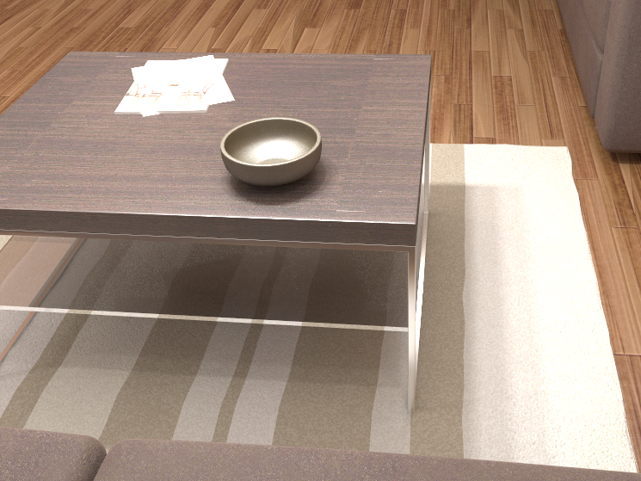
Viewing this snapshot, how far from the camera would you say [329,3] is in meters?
4.25

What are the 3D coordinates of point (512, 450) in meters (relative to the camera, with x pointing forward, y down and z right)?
(1.73, 0.47, 0.43)

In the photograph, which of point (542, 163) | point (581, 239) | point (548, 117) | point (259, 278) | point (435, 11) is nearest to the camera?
point (259, 278)

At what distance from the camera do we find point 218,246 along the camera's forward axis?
1981mm

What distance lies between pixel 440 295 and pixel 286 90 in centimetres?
72

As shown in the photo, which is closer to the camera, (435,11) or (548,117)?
(548,117)

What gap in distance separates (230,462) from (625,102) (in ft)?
6.54

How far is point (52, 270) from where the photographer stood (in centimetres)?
194

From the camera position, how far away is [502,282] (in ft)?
7.22

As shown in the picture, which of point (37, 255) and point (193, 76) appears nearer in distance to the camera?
point (37, 255)

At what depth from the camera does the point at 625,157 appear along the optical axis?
272 cm

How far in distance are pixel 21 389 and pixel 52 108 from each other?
0.73m

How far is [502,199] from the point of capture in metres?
2.54

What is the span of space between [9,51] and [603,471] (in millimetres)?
3728

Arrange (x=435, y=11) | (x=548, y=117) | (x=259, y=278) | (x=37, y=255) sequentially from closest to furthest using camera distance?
(x=259, y=278) → (x=37, y=255) → (x=548, y=117) → (x=435, y=11)

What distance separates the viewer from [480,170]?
8.83 feet

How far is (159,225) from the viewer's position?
63.4 inches

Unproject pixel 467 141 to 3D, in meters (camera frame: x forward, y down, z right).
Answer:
(2.89, -0.38, 0.56)

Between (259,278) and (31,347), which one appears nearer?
(259,278)

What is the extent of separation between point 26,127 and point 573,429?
153cm

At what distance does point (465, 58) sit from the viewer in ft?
11.5

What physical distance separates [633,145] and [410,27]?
1617 mm

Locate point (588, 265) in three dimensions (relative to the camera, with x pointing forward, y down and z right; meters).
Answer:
(2.23, 0.07, 0.79)
